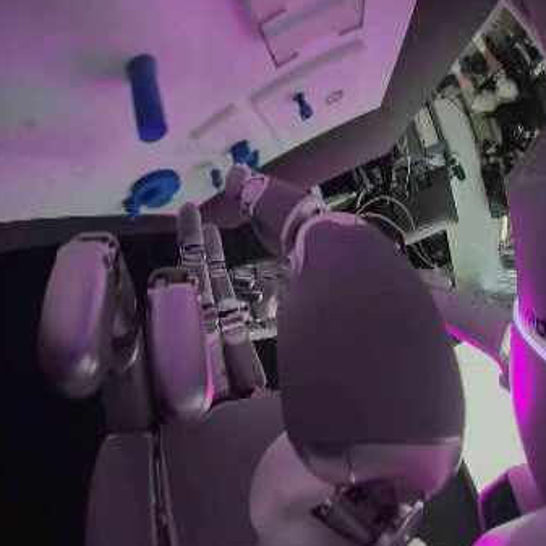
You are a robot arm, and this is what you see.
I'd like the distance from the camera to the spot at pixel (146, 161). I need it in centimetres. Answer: 18.3 cm or so.
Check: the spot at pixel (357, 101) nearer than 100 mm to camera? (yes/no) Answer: no
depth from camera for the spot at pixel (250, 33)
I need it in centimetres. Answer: I'd say 10.7 cm.
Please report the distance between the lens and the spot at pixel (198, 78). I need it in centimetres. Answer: Depth: 12.6 cm.
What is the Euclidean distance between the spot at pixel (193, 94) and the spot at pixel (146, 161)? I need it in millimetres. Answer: I'd say 81 mm.
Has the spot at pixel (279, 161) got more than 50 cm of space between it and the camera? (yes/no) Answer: no
